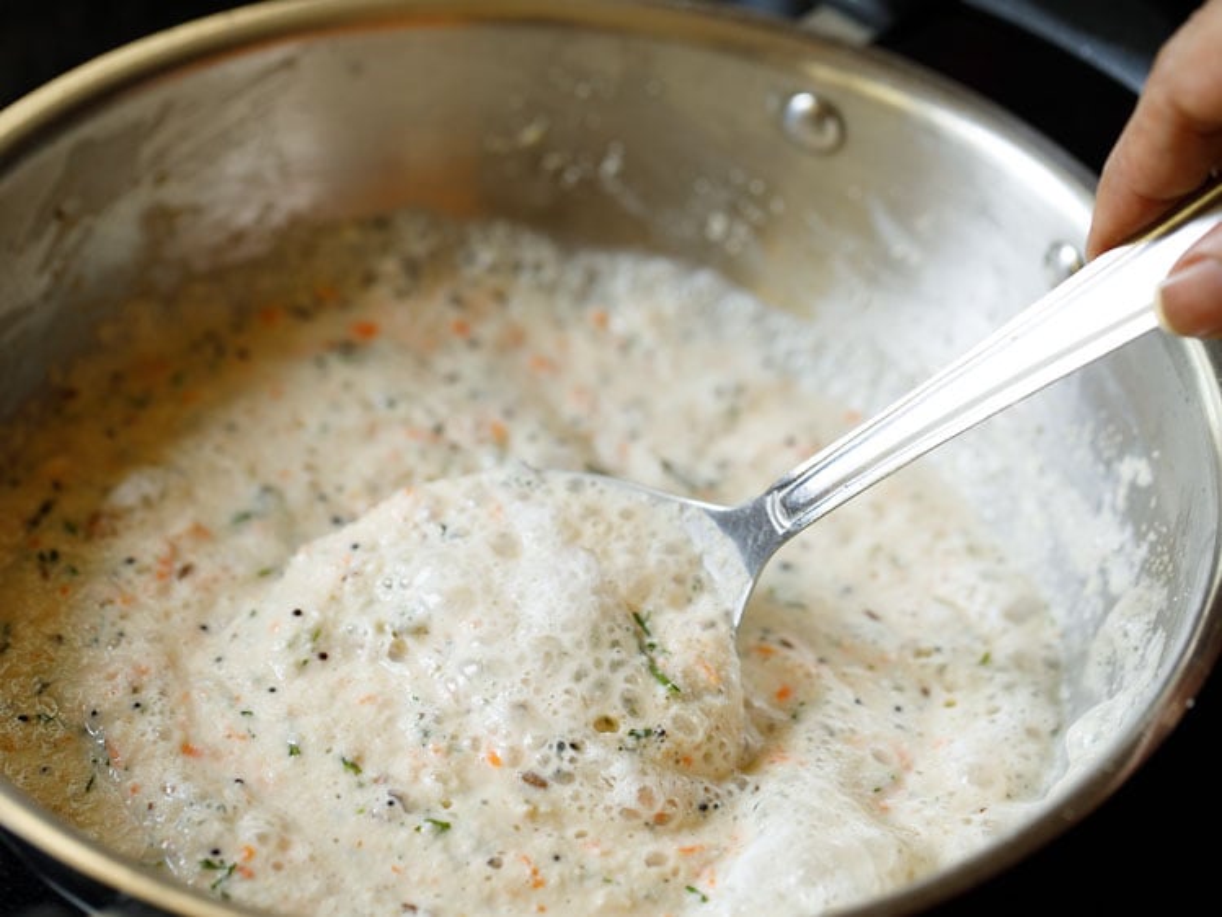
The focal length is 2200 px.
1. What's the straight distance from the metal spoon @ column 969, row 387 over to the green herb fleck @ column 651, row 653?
Just about 76mm.
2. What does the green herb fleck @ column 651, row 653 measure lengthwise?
Maybe 17mm.
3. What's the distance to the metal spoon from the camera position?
399mm from the camera.
